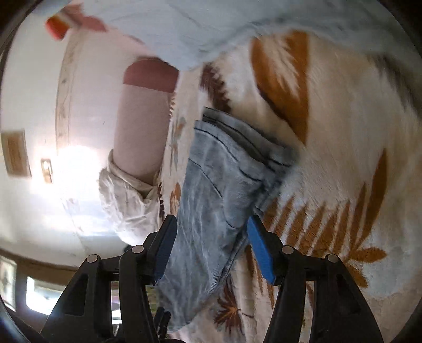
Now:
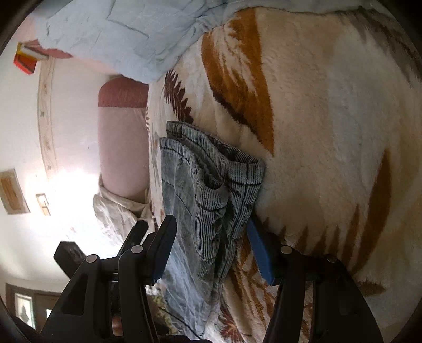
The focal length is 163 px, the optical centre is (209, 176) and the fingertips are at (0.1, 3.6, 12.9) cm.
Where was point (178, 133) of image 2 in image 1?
[213, 119]
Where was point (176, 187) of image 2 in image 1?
[204, 166]
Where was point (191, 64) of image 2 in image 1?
[237, 62]
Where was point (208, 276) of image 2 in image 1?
[228, 247]
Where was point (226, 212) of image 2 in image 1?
[261, 187]
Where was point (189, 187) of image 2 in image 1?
[219, 167]
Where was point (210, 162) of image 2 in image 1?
[248, 144]
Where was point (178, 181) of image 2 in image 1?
[208, 160]
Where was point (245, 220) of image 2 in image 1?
[274, 195]
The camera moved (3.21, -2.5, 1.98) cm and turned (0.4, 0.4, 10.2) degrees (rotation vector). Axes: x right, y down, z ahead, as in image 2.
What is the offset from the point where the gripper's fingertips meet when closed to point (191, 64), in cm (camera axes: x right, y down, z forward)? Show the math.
In image 1: (237, 62)
Lens distortion: too large to triangulate
Estimated depth ≈ 18.1 cm
Right of the camera ≈ -2.4 cm
Down from the camera ≈ -15.1 cm
Offset = (right, down, depth) - fingertips = (-2.4, -15.1, 18.1) - (0.1, 3.6, 12.9) = (-2.5, -18.7, 5.2) cm
Between the fingers? no
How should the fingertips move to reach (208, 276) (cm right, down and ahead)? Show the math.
In image 1: (228, 247)
Lens distortion: too large to triangulate
Estimated depth ≈ 13.3 cm
Right of the camera ≈ -0.1 cm
Down from the camera ≈ 9.5 cm
Offset = (right, down, depth) - fingertips = (-0.1, 9.5, 13.3) - (0.1, 3.6, 12.9) = (-0.2, 5.9, 0.4) cm
Between the fingers? no
